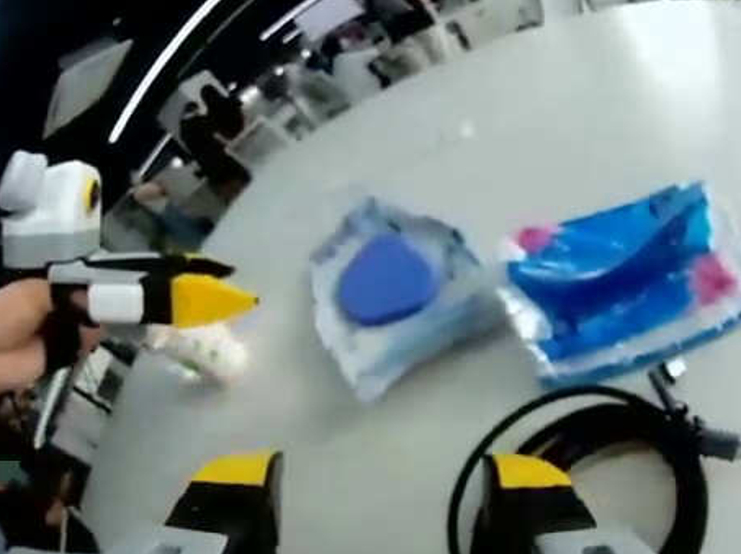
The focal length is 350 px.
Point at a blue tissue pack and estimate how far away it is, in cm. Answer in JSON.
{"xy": [391, 312], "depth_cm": 23.6}
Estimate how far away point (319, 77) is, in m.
2.501
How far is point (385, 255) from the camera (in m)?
0.286
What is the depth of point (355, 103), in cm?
253.6
